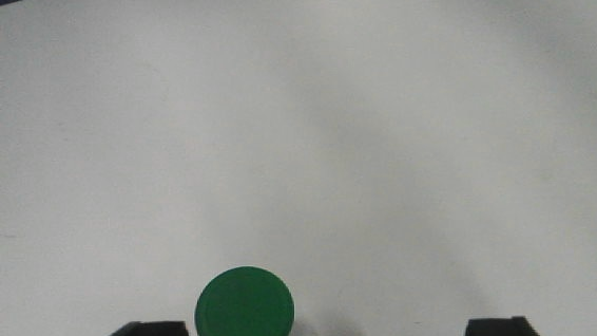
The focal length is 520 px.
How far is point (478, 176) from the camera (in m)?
0.319
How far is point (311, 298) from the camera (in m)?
0.282
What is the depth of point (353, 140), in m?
0.331
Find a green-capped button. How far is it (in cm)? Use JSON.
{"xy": [245, 305], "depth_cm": 19.9}
